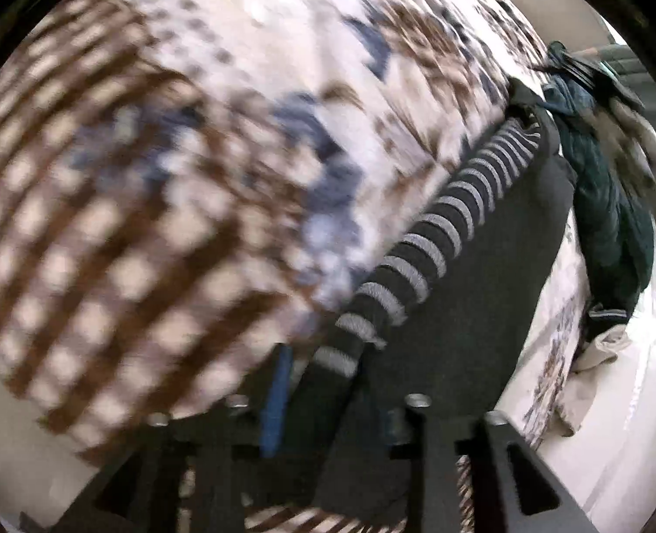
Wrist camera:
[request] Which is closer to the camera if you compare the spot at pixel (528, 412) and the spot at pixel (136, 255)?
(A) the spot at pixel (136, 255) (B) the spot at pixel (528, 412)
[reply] A
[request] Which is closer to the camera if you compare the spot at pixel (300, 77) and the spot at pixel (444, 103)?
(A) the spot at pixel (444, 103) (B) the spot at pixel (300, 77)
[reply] B
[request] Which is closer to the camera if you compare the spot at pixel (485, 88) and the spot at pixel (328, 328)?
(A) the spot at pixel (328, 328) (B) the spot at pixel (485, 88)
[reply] A
